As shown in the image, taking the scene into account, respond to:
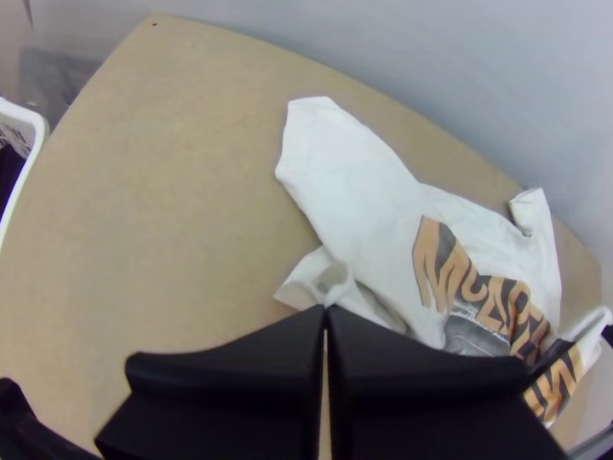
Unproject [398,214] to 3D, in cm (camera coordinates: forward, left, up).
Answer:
(29.6, -9.5, 1.7)

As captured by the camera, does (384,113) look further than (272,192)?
Yes

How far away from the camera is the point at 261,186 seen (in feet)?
0.973

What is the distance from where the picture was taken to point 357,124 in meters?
0.309

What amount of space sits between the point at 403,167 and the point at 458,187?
132 millimetres

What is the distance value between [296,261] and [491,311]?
25.5cm

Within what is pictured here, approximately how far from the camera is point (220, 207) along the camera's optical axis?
0.918ft

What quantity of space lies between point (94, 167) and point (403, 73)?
0.409 m

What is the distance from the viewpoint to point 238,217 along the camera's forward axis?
0.283 meters

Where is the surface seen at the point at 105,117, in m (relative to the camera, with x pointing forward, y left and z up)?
(0.263, 0.234, 0.130)

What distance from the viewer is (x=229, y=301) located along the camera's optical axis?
0.860 feet

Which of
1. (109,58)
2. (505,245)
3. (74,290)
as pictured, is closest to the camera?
(74,290)

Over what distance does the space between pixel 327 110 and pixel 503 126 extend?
0.303 metres

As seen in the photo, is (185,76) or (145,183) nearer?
(145,183)

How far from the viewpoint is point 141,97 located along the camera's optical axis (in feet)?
0.919

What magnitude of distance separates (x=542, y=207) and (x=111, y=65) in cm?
71.5

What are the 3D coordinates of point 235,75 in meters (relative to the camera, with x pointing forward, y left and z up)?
(0.320, 0.090, 0.190)

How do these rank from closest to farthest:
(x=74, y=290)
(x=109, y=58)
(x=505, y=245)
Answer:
(x=74, y=290) < (x=109, y=58) < (x=505, y=245)

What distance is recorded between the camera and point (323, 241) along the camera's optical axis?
0.930ft

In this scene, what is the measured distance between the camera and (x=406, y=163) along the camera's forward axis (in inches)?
14.16

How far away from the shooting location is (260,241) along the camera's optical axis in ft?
0.931

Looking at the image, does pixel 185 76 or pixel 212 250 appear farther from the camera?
pixel 185 76

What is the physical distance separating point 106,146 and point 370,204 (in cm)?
29.3
